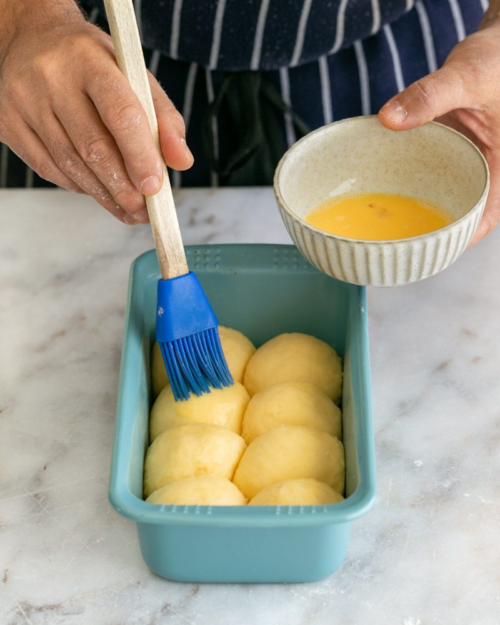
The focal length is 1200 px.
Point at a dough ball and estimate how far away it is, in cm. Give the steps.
Location: (290, 459)
Edges: (237, 467), (342, 452)
Apparent size = √((342 − 237)² + (467 − 452)²) = 106 px
Physical size ≈ 6.1 cm
Depth = focal length × physical size / apparent size = 1200 × 6.1 / 106 = 69.1 cm
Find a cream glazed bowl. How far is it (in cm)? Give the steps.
Location: (382, 172)
Edges: (275, 194), (485, 194)
Apparent size = 485 − 275 = 210 px
Physical size ≈ 13.0 cm
Depth = focal length × physical size / apparent size = 1200 × 13.0 / 210 = 74.3 cm
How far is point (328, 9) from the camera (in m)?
0.85
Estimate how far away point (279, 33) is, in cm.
85.8
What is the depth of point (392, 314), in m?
0.83
